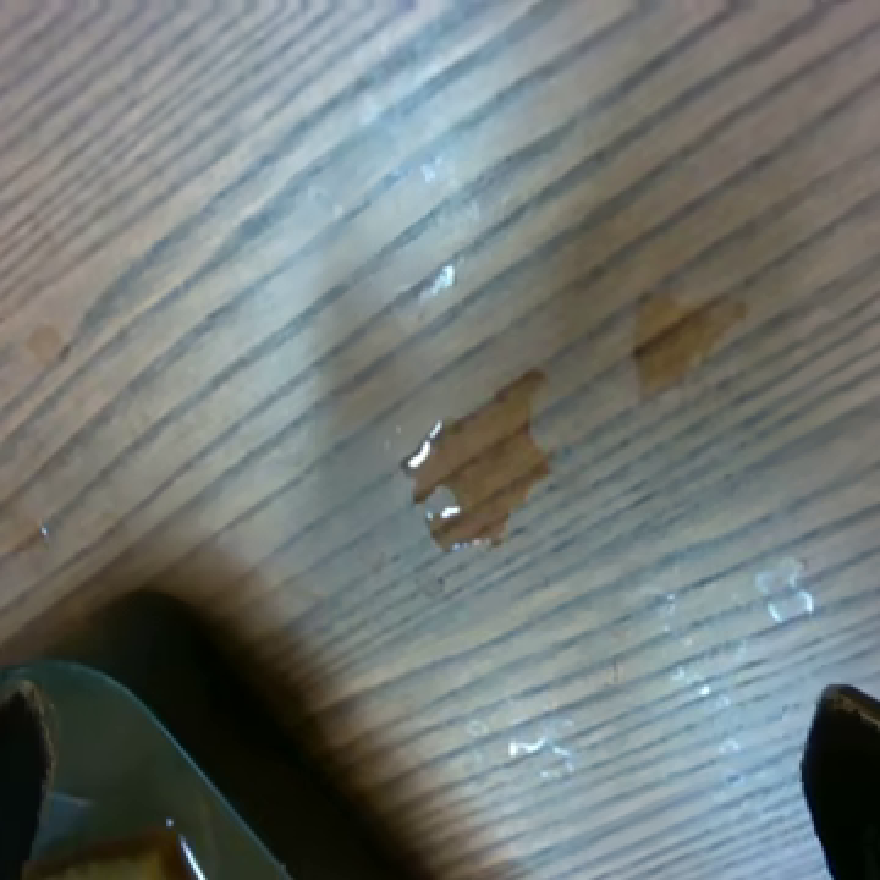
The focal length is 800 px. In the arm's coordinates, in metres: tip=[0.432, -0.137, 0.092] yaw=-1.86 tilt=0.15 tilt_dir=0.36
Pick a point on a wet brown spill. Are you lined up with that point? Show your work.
Wet brown spill: at (482, 455)
Going straight down, the gripper lands at: (461, 457)
Offset right in the picture ≈ 0.005 m
Offset up in the picture ≈ 0.000 m
Picture right, in the arm's axes = (cos(yaw), sin(yaw)) = (cos(-1.86), sin(-1.86)) = (-0.285, -0.958)
Picture up, in the arm's axes = (-sin(yaw), cos(yaw)) = (0.958, -0.285)
Move = offset right × picture right + offset up × picture up = 0.005 × (-0.285, -0.958) + 0.000 × (0.958, -0.285) = (-0.001, -0.005) m
Goal = tip + move = (0.432, -0.137) + (-0.001, -0.005) = (0.431, -0.142) m
Length of the move = √((-0.001)² + (-0.005)²) = 0.005 m
Lined up (within 0.02 m)? 0.005 < 0.02, so yes
